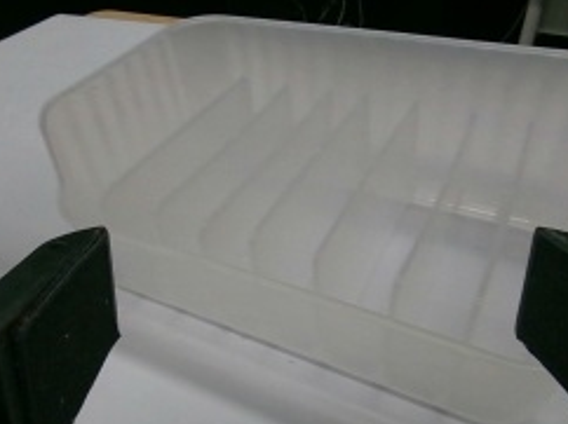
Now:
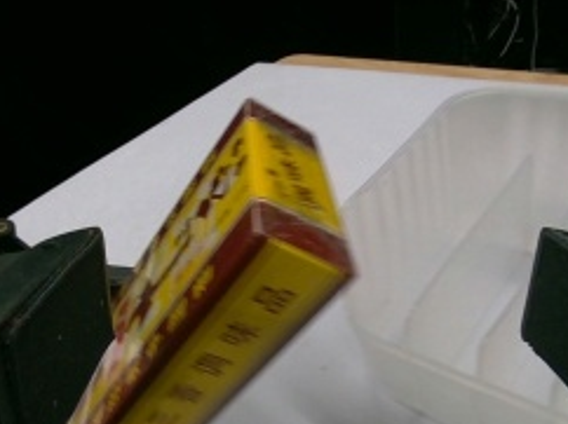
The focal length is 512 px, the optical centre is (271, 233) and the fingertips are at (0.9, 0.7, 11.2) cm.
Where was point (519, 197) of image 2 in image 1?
[231, 114]
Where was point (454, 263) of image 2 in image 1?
[152, 156]
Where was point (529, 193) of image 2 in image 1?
[243, 111]
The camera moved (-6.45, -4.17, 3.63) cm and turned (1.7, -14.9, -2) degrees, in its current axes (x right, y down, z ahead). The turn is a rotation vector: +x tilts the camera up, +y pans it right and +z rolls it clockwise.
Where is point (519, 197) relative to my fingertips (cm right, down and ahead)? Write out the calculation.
Same point in image 1: (231, 114)
Lens distortion: small
With the camera's turn undone = (231, 114) rotated by (-1.7, 14.9, 2) degrees = (369, 129)
Disparity in x = 369 - 519 = -150 px
Pixels from centre = 369 - 271 = 98 px
Depth = (focal length × move right - pixels from centre × move ahead) / disparity = (512 × (-6.45) - 98 × 3.63) / (-150) = (-3302.4 - 355.74) / (-150) = -3658.14 / (-150) = 24.4 cm
Right of the camera = (x - centre x) × depth / focal length = (519 - 271) × 24.4 / 512 = 11.8 cm
Down from the camera = (y - centre y) × depth / focal length = (197 - 233) × 24.4 / 512 = -1.7 cm
From the fingertips = (right, down, depth) - fingertips = (11.8, -1.7, 24.4) - (0.9, 0.7, 11.2) = (10.9, -2.4, 13.2) cm
Between the fingers? no
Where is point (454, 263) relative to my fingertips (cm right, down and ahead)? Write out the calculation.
Same point in image 1: (152, 156)
Lens distortion: small
With the camera's turn undone = (152, 156) rotated by (-1.7, 14.9, 2) degrees = (290, 172)
Disparity in x = 290 - 454 = -164 px
Pixels from centre = 290 - 271 = 19 px
Depth = (focal length × move right - pixels from centre × move ahead) / disparity = (512 × (-6.45) - 19 × 3.63) / (-164) = (-3302.4 - 68.97) / (-164) = -3371.37 / (-164) = 20.6 cm
Right of the camera = (x - centre x) × depth / focal length = (454 - 271) × 20.6 / 512 = 7.4 cm
Down from the camera = (y - centre y) × depth / focal length = (263 - 233) × 20.6 / 512 = 1.2 cm
From the fingertips = (right, down, depth) - fingertips = (7.4, 1.2, 20.6) - (0.9, 0.7, 11.2) = (6.5, 0.5, 9.4) cm
Between the fingers? no
